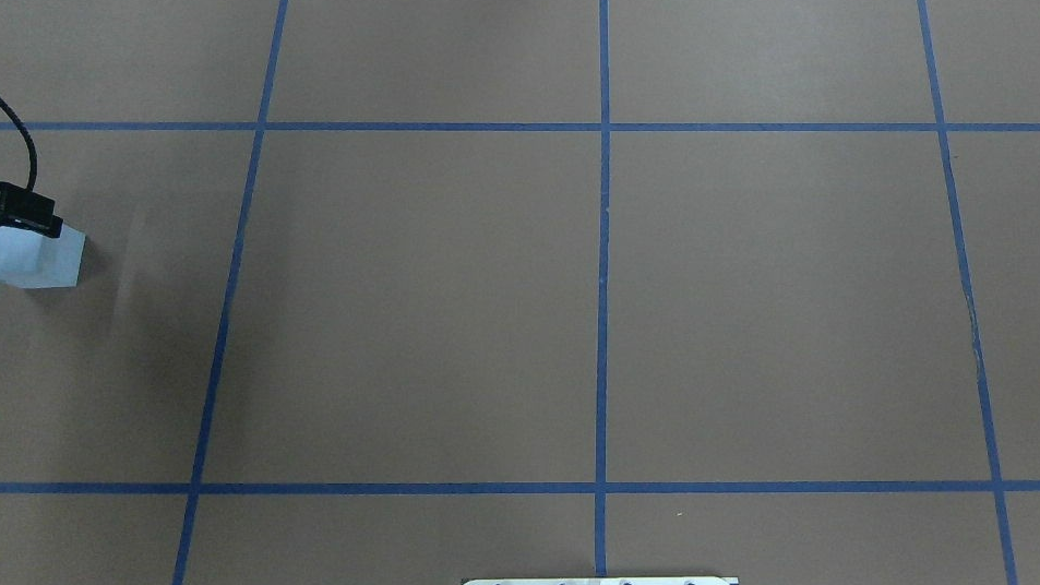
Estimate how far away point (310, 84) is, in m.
0.916
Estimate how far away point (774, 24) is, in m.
0.953
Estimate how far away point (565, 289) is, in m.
0.829
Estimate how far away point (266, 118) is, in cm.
89.8
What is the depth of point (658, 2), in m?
0.970
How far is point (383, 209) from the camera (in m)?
0.862
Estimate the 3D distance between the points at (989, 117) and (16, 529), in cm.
112.7
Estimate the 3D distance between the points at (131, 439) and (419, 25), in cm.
55.4
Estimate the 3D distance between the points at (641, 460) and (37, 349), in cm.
64.6
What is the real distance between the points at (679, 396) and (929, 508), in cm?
27.0
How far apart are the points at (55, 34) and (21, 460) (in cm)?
51.0
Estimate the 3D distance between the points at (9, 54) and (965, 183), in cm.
116.1
